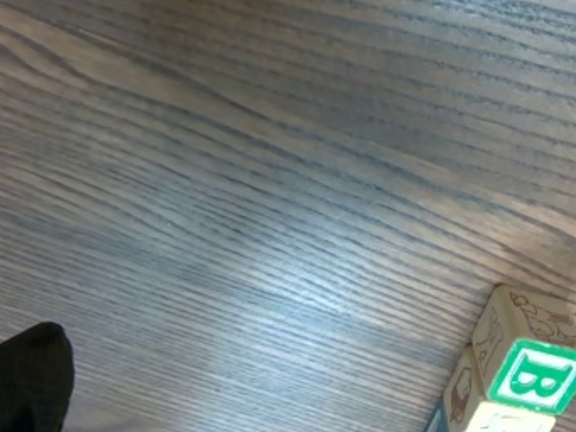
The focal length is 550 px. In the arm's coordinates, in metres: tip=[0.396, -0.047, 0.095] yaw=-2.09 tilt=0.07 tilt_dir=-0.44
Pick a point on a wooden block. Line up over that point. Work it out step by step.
Wooden block: at (527, 338)
Where the gripper would land: (351, 148)
Offset right in the picture ≈ 0.061 m
Offset up in the picture ≈ -0.058 m
Picture right, in the arm's axes = (cos(yaw), sin(yaw)) = (cos(-2.09), sin(-2.09)) = (-0.496, -0.868)
Picture up, in the arm's axes = (-sin(yaw), cos(yaw)) = (0.868, -0.496)
Move = offset right × picture right + offset up × picture up = 0.061 × (-0.496, -0.868) + (-0.058) × (0.868, -0.496) = (-0.081, -0.024) m
New position = tip + move = (0.396, -0.047) + (-0.081, -0.024) = (0.315, -0.071) m
Distance to move = √((-0.081)² + (-0.024)²) = 0.084 m
Already lined up (within 0.02 m)? 0.084 ≥ 0.02, so no
